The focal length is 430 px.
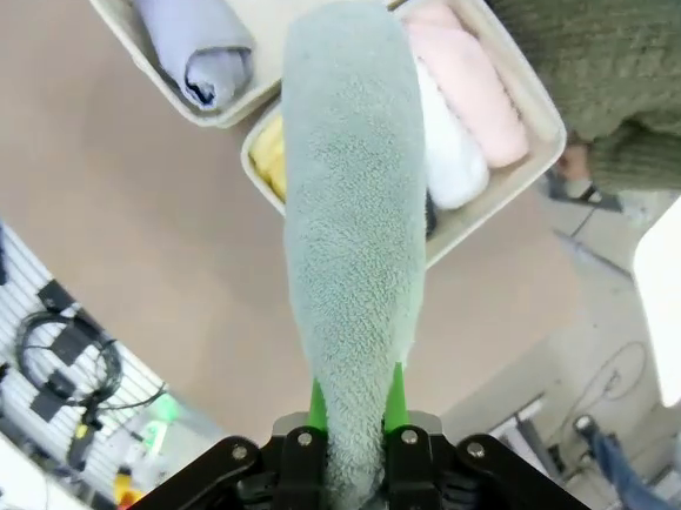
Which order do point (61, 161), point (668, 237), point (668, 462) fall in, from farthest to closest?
point (668, 462), point (668, 237), point (61, 161)

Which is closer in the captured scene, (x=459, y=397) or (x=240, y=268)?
(x=240, y=268)

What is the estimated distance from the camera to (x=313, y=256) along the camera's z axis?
13.9cm

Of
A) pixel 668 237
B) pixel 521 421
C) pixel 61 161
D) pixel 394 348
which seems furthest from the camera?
pixel 521 421

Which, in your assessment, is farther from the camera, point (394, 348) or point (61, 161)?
point (61, 161)

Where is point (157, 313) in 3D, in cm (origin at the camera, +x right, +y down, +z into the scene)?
(-25.6, 7.9, 55.4)

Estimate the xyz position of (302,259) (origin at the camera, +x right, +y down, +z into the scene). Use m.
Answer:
(-0.012, 0.001, 0.141)

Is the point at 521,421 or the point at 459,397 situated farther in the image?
the point at 521,421

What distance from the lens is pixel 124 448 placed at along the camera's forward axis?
2.496 ft

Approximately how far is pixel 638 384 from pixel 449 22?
2.773 metres

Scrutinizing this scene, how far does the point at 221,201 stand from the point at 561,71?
0.462 metres

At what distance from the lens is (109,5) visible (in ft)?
1.064

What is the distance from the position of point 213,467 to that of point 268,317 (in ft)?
1.622

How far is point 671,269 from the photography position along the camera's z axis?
0.708 meters

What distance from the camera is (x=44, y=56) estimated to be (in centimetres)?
41.5

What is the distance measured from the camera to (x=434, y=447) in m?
0.101

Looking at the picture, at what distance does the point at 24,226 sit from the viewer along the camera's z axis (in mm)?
481

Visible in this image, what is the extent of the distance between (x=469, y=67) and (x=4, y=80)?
1.956ft

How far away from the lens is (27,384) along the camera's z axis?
0.704 meters

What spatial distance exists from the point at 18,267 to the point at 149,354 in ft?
1.143

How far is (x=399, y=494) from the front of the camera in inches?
3.22

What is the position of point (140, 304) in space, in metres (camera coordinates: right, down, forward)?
(-0.278, 0.067, 0.547)

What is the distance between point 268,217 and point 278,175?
127 mm
